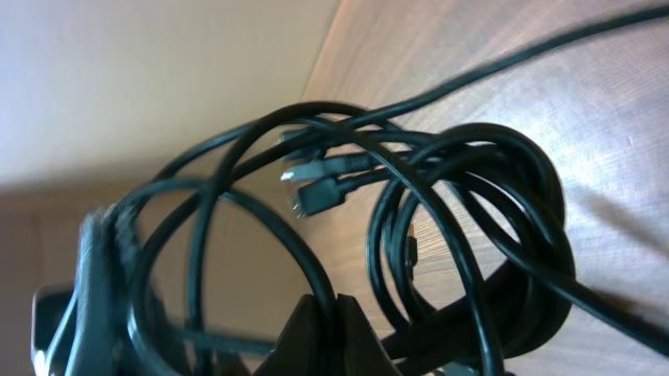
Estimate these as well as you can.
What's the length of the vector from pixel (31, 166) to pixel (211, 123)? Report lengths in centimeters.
42.1 centimeters.
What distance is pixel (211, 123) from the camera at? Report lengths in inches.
30.1 inches.
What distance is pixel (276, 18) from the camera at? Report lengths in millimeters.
506 millimeters.
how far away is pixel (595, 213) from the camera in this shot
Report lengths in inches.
8.1 inches.
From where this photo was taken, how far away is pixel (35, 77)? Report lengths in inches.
20.1 inches.
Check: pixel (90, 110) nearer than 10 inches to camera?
No.
